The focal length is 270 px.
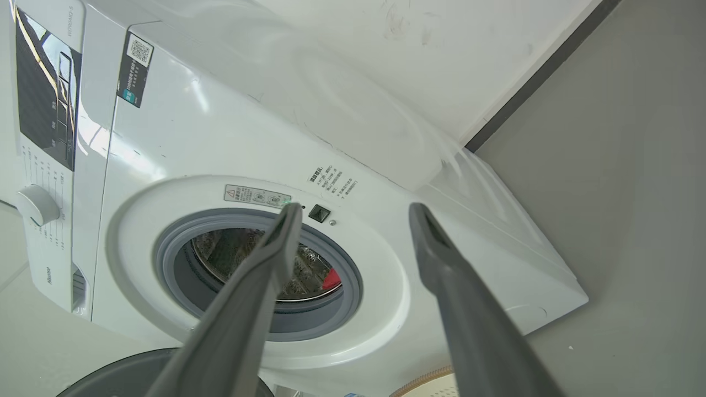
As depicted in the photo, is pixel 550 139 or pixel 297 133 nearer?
pixel 297 133

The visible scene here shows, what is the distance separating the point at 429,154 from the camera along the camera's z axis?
512 millimetres

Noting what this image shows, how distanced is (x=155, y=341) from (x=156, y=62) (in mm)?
580

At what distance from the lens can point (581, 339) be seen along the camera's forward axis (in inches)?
17.54

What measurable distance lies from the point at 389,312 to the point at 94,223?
0.48m

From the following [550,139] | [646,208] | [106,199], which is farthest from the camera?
[550,139]

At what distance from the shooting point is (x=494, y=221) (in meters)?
0.43

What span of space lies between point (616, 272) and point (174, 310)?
802 millimetres

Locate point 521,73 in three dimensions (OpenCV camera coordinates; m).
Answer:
(0.503, -0.358, 0.791)

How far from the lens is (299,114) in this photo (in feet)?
0.97

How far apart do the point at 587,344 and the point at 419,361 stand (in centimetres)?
29.8

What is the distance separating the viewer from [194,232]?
1.267ft

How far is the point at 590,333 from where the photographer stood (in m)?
0.44

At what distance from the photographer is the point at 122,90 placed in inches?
10.28

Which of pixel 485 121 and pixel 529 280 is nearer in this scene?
pixel 529 280

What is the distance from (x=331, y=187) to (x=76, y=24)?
27.8 centimetres

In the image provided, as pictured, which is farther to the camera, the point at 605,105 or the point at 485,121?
the point at 485,121

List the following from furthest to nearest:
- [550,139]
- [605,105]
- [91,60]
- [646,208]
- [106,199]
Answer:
[550,139]
[605,105]
[646,208]
[106,199]
[91,60]

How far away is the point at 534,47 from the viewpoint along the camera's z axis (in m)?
0.75

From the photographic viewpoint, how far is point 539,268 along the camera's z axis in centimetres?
40.0

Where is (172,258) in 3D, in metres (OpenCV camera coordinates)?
(-0.281, 0.101, 0.427)

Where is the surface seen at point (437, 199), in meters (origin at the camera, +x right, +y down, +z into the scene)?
(0.113, 0.006, 0.355)

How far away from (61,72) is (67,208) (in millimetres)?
198
